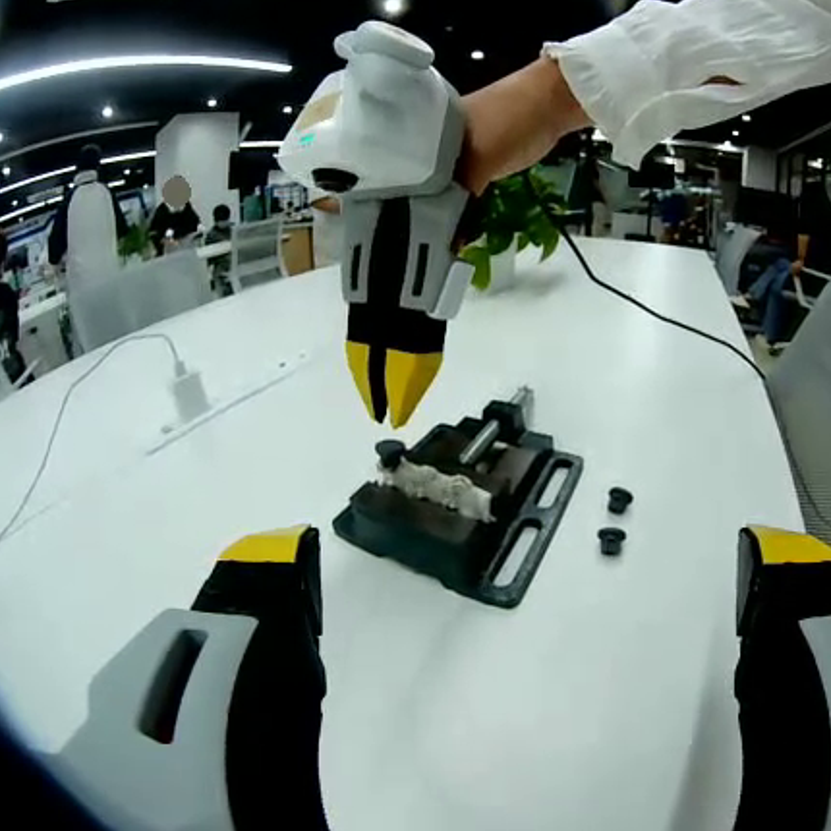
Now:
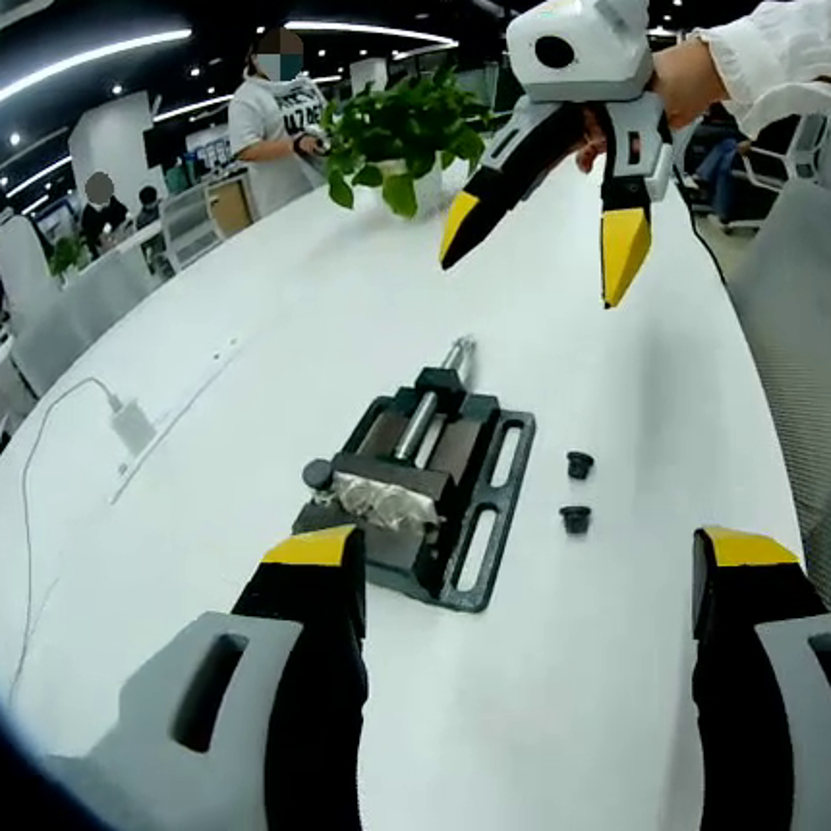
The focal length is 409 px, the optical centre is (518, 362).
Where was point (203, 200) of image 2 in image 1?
[275, 235]
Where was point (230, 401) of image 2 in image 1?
[292, 402]
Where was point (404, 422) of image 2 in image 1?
[466, 441]
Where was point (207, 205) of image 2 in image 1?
[278, 241]
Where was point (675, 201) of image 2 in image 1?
[725, 308]
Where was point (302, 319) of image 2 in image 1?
hidden
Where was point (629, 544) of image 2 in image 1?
[658, 569]
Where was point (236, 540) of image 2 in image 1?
[276, 512]
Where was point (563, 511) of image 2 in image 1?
[601, 532]
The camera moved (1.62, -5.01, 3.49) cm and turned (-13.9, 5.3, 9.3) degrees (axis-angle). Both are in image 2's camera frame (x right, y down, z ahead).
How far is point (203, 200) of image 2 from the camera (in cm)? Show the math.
In image 1: (275, 235)
Lens distortion: too large to triangulate
Depth ≈ 222.2 cm
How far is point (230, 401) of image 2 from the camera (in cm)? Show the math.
In image 1: (292, 402)
Lens distortion: too large to triangulate
Depth ≈ 36.5 cm
